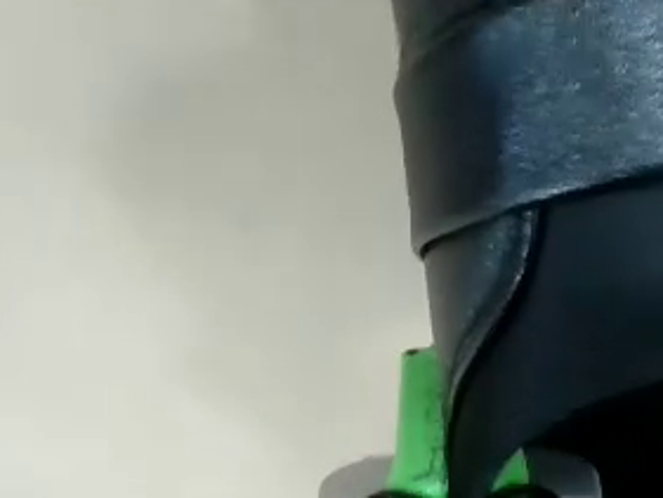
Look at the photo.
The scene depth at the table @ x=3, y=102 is 11 in.
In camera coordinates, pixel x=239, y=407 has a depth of 14 in.
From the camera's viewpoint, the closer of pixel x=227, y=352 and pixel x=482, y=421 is pixel x=482, y=421.
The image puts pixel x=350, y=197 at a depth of 11 in.
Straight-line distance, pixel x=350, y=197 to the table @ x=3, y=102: 5 in.
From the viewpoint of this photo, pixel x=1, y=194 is 12 in away.
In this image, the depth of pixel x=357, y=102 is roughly 10 in.
